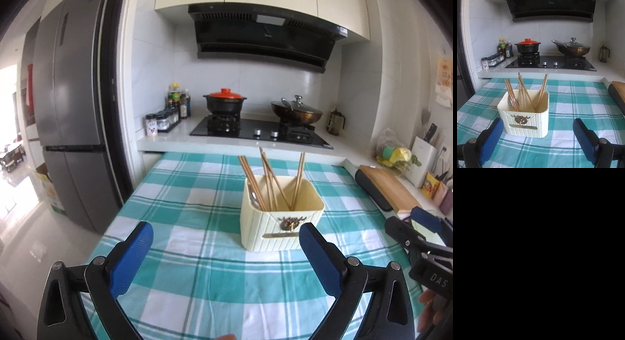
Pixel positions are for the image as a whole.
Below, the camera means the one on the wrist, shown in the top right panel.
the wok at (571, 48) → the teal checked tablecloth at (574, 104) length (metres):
0.488
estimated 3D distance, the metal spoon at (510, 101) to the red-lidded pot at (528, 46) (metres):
0.654
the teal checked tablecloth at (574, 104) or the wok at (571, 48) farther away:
wok
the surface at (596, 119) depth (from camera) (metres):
0.406
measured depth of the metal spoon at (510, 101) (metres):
0.391
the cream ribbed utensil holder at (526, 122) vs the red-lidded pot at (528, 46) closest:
cream ribbed utensil holder
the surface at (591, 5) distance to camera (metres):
0.759
